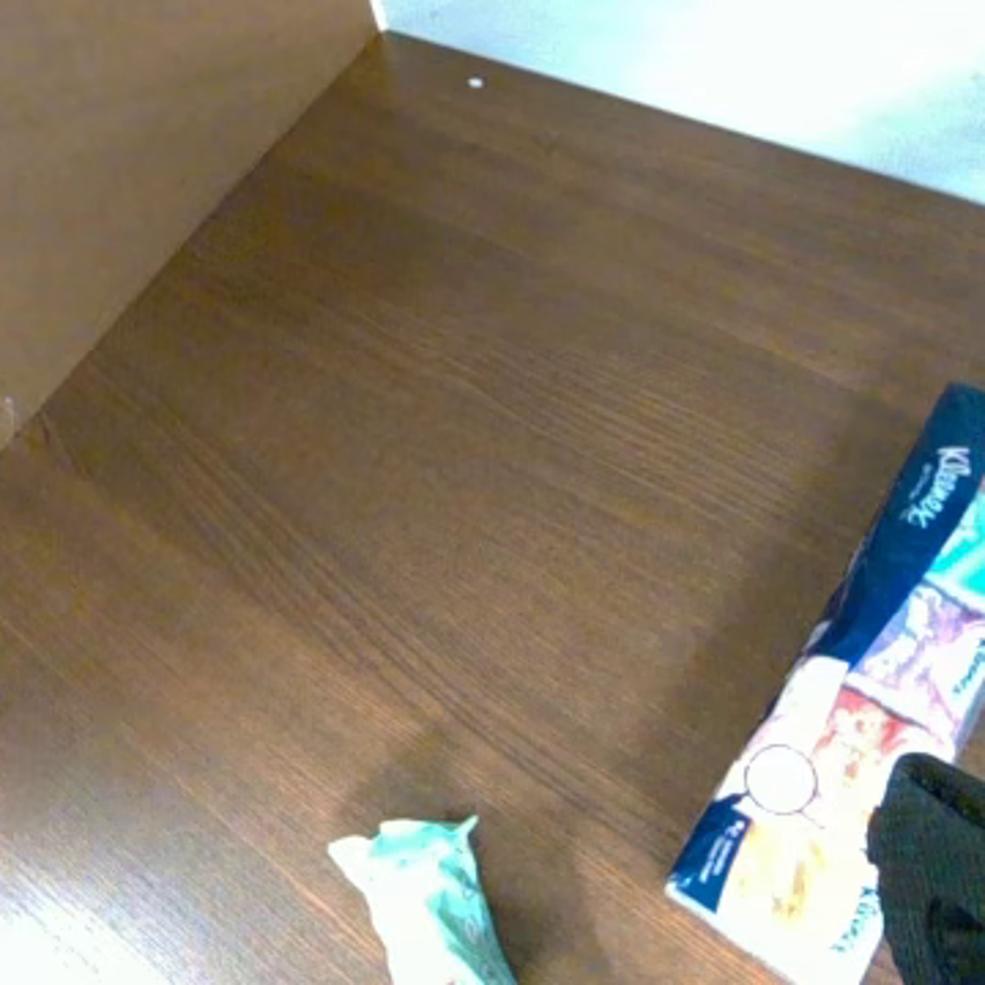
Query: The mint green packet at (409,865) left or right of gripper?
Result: left
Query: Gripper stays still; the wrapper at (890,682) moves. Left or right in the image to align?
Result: left
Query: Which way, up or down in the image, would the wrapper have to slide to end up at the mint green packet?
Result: down
